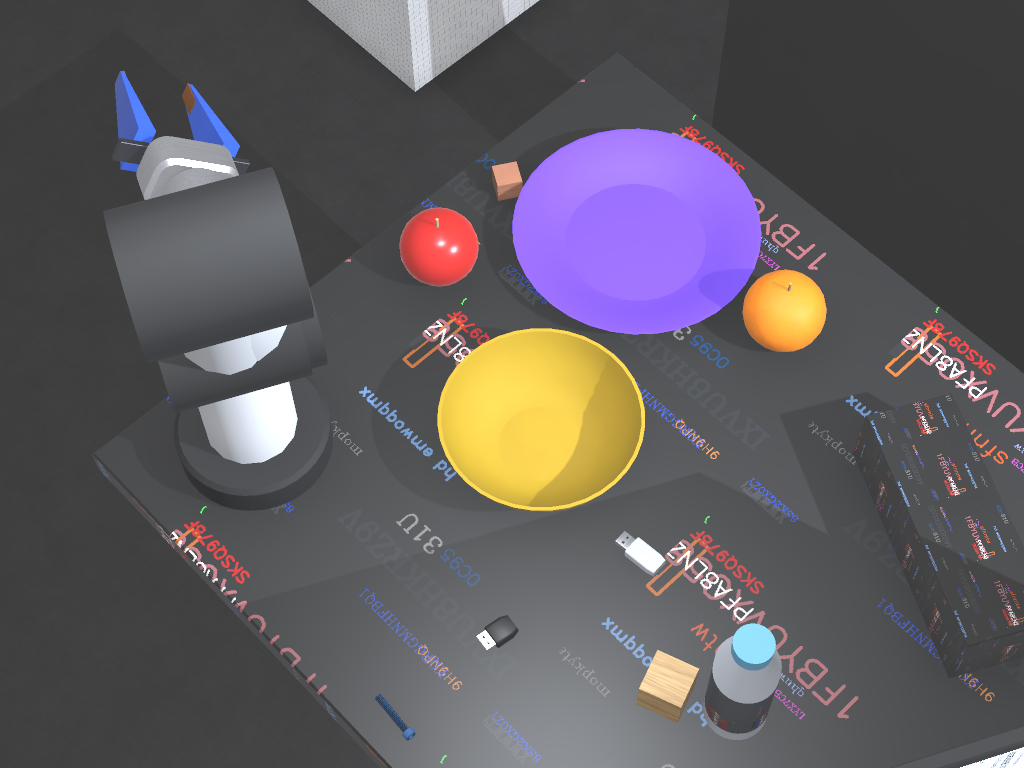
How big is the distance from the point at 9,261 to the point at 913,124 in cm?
124.4

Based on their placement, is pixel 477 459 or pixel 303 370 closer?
pixel 303 370

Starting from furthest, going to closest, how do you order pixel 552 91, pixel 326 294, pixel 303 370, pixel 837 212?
pixel 552 91 > pixel 837 212 > pixel 326 294 > pixel 303 370

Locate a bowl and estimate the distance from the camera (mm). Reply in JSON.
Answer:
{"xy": [541, 419], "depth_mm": 1508}

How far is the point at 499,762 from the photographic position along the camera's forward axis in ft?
4.489

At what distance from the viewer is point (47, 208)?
2447 millimetres

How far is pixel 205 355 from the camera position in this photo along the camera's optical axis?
123.6 centimetres

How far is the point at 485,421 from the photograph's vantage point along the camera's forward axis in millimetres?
1503

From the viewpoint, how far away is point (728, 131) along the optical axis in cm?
199.3

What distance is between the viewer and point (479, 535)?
1461mm

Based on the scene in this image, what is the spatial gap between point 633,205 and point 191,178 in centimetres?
40.9

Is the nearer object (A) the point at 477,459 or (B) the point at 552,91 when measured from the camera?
(A) the point at 477,459

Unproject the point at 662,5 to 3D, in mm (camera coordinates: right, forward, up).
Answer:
(216, 2615, 542)

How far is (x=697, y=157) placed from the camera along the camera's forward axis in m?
1.620

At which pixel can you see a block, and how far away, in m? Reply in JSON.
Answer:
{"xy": [506, 180], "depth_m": 1.606}

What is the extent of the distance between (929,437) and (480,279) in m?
0.408

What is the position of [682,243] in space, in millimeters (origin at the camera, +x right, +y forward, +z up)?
(149, 1594, 123)

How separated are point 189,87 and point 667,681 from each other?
633 millimetres

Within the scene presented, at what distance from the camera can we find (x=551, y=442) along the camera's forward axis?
149.8cm
